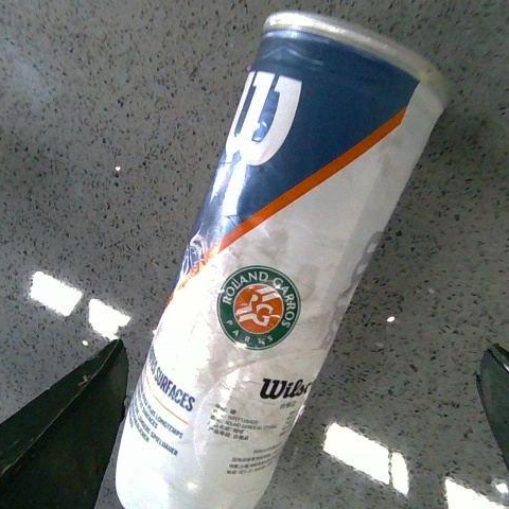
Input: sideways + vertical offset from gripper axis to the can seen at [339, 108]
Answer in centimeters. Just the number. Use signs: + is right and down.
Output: (1.6, -4.5)
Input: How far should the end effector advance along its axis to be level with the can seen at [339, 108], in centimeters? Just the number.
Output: 5.8
